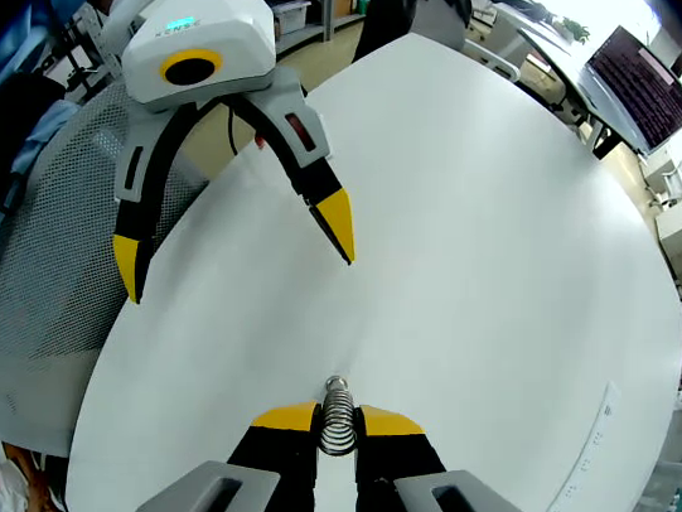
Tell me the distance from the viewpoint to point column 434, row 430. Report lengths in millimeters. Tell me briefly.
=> In camera coordinates, point column 434, row 430 has a depth of 186 millimeters.
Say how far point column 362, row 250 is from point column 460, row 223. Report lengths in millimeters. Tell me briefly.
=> The 3D distance between point column 362, row 250 and point column 460, row 223 comes to 108 millimeters.
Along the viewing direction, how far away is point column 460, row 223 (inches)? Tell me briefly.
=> Point column 460, row 223 sits 9.9 inches from the camera.
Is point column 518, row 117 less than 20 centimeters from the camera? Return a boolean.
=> False
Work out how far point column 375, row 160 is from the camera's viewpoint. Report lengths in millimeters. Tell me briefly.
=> Looking through the camera, point column 375, row 160 is about 269 millimeters away.
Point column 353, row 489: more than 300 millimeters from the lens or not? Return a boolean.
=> False
